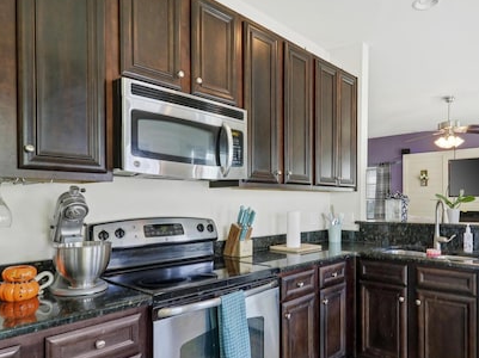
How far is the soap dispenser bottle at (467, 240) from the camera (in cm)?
272.7
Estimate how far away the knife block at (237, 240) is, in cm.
248.2
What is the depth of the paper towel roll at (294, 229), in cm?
278.9
